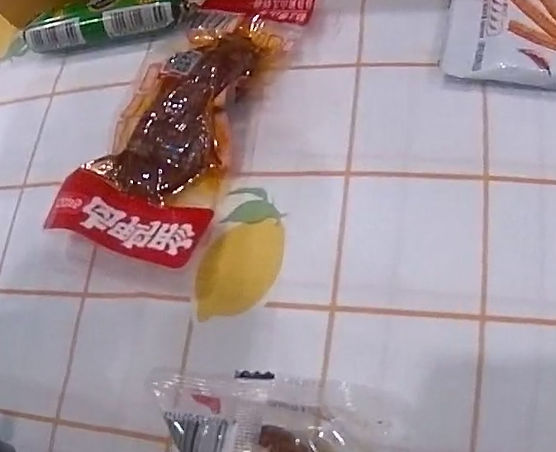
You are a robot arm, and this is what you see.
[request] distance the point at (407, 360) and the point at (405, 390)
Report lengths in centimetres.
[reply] 1cm
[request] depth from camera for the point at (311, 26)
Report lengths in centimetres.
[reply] 25cm
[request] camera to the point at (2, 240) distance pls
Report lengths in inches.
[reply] 10in
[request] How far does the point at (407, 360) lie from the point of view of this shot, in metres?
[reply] 0.18m
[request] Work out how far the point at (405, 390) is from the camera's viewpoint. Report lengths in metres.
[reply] 0.18m
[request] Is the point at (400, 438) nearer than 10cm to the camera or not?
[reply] nope
